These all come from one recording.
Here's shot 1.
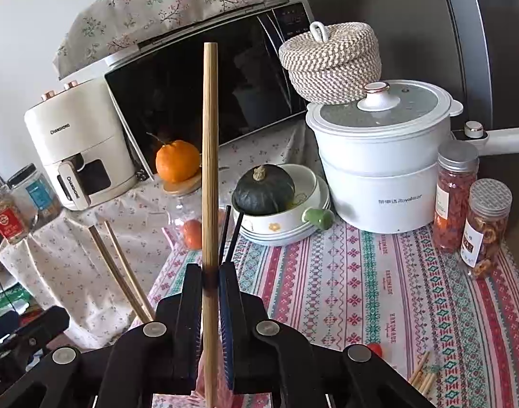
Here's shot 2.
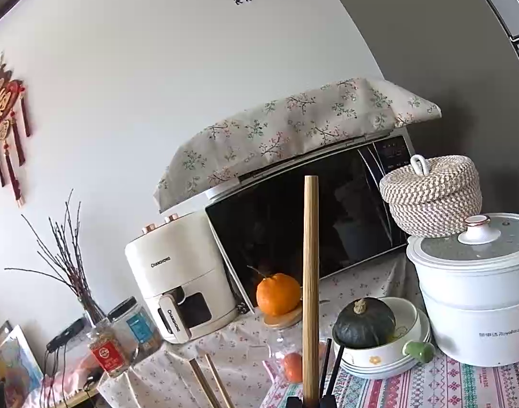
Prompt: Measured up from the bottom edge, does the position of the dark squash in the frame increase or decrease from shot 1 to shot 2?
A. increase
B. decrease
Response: B

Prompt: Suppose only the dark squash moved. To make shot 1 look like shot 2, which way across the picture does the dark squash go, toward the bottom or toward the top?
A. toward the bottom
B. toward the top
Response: A

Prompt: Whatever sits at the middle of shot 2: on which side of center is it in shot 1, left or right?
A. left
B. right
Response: A

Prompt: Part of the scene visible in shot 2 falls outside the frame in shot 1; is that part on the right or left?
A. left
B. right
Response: A

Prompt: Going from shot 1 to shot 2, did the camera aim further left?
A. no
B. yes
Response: B

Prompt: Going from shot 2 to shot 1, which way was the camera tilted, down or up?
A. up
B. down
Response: B

